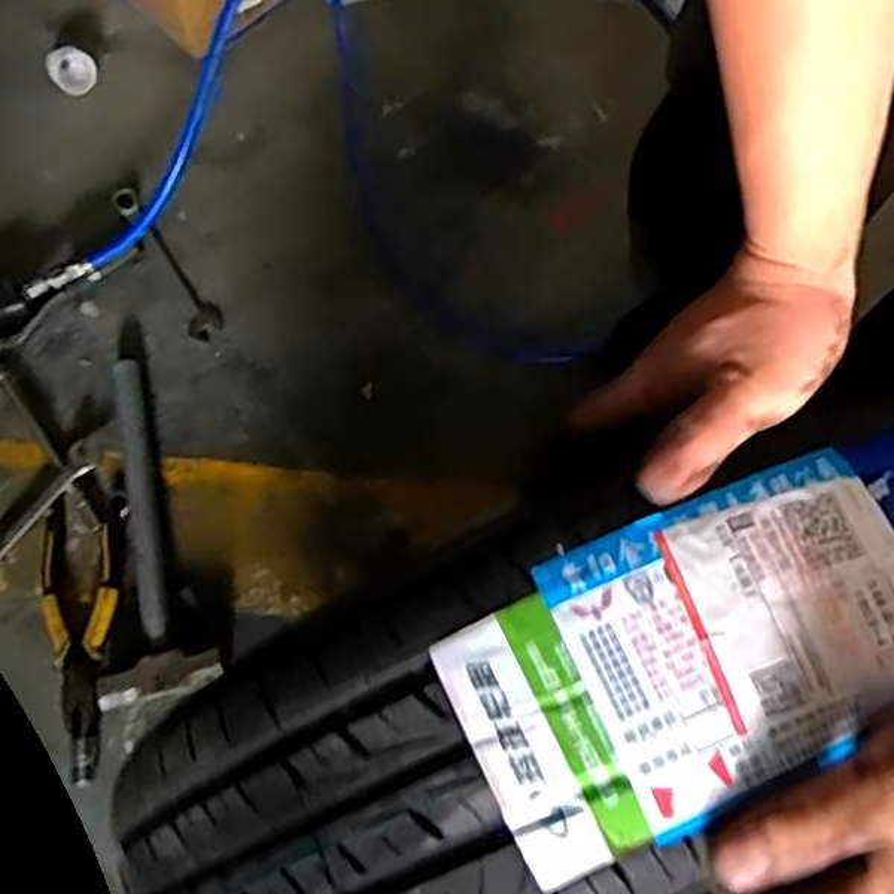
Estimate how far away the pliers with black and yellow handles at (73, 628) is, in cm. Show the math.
Edges: (93, 527), (93, 779)
Actual span ≈ 22.5 cm
Apparent span = 779 - 527 = 252 px
Focal length ≈ 910 px
Distance = focal length · actual span / apparent span = 910 · 22.5 / 252 = 81.2 cm
